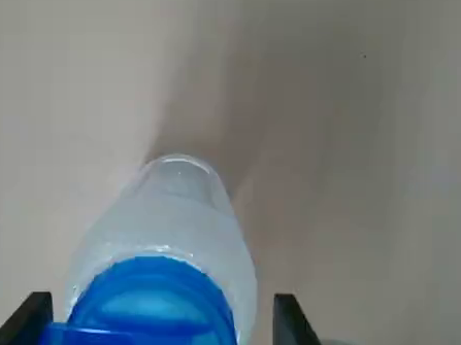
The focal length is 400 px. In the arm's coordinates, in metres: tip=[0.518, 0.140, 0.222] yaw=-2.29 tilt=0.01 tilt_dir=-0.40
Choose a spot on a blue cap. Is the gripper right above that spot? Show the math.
Blue cap: pixel (146, 343)
Going straight down, the gripper lands at: (165, 301)
Gap right in the image ≈ -0.004 m
Gap up in the image ≈ -0.001 m
Image right, in the arm's axes = (cos(yaw), sin(yaw)) = (cos(-2.29), sin(-2.29)) = (-0.659, -0.752)
Image up, in the arm's axes = (-sin(yaw), cos(yaw)) = (0.752, -0.659)
Move = gap right × image right + gap up × image up = -0.004 × (-0.659, -0.752) + (-0.001) × (0.752, -0.659) = (0.002, 0.004) m
Target = tip + move = (0.518, 0.140) + (0.002, 0.004) = (0.520, 0.144) m
Length of the move = √(0.002² + 0.004²) = 0.004 m
Lined up (within 0.02 m)? 0.004 < 0.02, so yes
